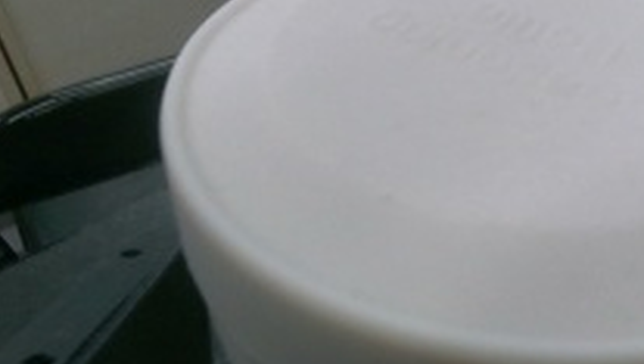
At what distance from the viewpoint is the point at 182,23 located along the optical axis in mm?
1755

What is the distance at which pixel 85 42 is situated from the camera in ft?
5.327

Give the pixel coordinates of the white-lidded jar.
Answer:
(533, 234)

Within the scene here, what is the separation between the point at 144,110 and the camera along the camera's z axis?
0.829 metres

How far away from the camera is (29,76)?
157.9cm

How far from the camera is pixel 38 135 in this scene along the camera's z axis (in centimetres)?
81.9
